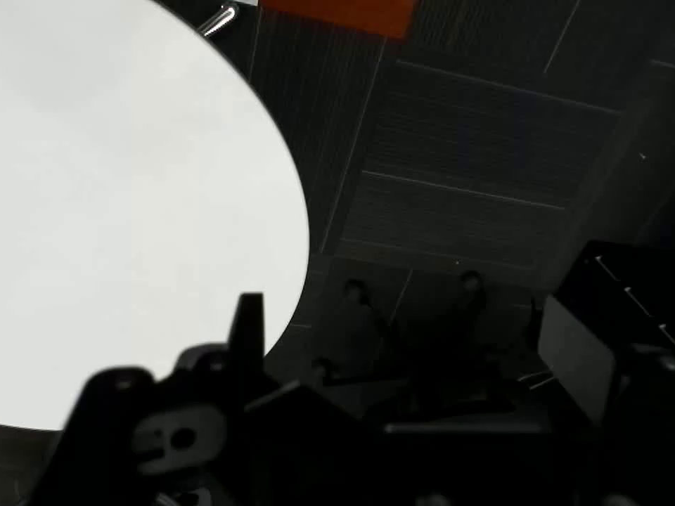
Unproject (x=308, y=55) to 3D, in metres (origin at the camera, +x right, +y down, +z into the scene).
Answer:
(-0.072, -0.475, 1.238)

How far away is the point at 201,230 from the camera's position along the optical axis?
0.564 m

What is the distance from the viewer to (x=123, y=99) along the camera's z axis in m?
0.469

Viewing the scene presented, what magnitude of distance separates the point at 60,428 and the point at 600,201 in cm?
154.1

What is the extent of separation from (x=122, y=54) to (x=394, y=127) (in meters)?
1.000

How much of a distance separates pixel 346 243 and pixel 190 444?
1462mm

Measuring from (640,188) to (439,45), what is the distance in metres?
0.797

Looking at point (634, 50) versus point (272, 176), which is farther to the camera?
point (634, 50)

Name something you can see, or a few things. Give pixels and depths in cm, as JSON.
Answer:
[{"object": "table", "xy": [82, 176], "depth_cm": 50.6}]

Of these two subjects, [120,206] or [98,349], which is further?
[98,349]

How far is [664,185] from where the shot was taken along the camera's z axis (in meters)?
1.609

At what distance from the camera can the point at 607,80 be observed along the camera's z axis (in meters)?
1.388

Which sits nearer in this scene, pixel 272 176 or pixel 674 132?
pixel 272 176

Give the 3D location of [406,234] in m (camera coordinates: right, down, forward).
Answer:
(0.206, -0.057, 1.584)

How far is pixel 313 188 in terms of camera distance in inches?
56.85

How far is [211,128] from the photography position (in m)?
0.499

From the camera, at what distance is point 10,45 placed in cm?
42.8

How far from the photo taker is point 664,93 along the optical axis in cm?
143.4
